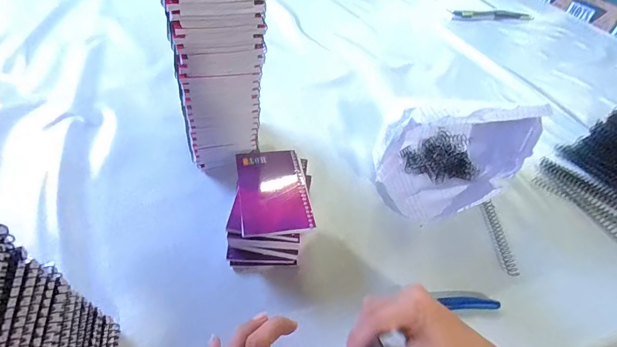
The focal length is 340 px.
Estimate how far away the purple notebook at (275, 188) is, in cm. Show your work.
Endpoints: (274, 150), (274, 234)
Physical size ≈ 10.2 cm
Apparent size = 234 - 150 = 84 px
Distance = focal length · physical size / apparent size = 340 · 10.2 / 84 = 41.3 cm
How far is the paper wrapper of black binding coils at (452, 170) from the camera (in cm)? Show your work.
Endpoints: (374, 155), (532, 154)
Physical size ≈ 22.8 cm
Apparent size = √((532 - 374)² + (155 - 154)²) = 158 px
Distance = focal length · physical size / apparent size = 340 · 22.8 / 158 = 49.1 cm
